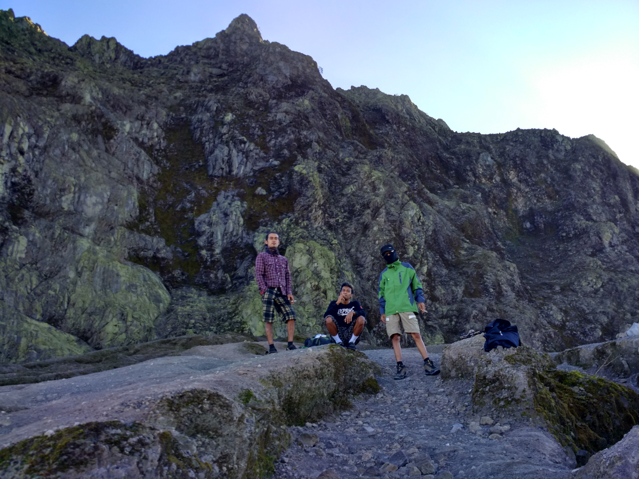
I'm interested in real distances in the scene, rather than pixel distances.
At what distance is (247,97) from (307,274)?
24.2 meters

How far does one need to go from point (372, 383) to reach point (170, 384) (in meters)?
4.43

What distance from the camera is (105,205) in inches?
1240

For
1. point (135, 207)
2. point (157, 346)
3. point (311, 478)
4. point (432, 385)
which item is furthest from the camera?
point (135, 207)

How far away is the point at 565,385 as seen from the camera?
278 inches

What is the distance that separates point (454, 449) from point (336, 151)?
42174 millimetres

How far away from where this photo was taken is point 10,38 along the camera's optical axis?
1501 inches

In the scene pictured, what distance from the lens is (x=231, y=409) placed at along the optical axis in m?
4.48

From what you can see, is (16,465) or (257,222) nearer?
(16,465)

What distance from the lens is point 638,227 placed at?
52.8 metres

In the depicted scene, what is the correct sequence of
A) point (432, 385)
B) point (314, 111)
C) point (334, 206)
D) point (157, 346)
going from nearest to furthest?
1. point (432, 385)
2. point (157, 346)
3. point (334, 206)
4. point (314, 111)

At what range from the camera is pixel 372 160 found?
47.8 metres

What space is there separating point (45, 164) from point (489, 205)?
163 feet

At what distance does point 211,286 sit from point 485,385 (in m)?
27.9

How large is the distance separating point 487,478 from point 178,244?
32.9 meters

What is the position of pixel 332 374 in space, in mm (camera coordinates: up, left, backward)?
(-2411, -236, -7359)

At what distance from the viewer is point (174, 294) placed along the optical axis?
100ft

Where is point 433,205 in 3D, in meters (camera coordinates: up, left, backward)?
(3.99, -13.24, -48.06)

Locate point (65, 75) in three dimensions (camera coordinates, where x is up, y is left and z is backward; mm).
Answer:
(14087, 21806, -35406)

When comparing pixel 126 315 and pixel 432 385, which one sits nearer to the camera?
pixel 432 385

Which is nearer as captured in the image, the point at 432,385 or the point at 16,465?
the point at 16,465

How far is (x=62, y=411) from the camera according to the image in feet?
14.5

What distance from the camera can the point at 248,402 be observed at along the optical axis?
4.97 metres
